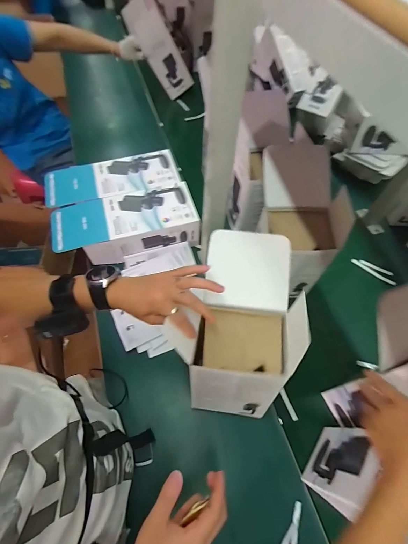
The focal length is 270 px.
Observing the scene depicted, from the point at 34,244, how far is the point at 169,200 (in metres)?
0.988

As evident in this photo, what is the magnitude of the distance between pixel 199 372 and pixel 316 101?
1.085m

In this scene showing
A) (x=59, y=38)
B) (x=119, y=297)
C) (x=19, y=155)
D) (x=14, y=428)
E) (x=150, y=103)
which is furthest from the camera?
(x=150, y=103)

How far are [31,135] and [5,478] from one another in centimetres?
125.3

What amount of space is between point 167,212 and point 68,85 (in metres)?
1.006

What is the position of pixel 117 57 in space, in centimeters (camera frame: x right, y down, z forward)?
(-34.6, -86.1, 109.8)

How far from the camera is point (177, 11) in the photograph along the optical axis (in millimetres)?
1396

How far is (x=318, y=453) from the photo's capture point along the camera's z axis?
1.818ft

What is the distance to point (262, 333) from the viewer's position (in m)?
0.462

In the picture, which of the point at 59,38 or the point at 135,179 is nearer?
the point at 135,179

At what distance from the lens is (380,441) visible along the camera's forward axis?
13.60 inches

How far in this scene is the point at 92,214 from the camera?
2.388ft

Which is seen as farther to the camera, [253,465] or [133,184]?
[133,184]

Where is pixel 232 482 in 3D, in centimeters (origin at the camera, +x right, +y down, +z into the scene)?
(5.7, 42.3, 54.8)

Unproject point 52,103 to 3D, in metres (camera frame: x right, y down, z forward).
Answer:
(-0.647, -0.720, 1.166)

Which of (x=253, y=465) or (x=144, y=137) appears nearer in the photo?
(x=253, y=465)

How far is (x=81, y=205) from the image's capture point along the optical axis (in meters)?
0.745

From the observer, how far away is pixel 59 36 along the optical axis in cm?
101.4

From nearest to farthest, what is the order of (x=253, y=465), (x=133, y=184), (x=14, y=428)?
(x=14, y=428)
(x=253, y=465)
(x=133, y=184)

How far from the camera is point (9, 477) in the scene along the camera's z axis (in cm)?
25.6

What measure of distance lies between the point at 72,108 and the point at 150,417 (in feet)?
4.860

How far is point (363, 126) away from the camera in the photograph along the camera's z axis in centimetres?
86.2

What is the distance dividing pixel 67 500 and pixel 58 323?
0.689 feet
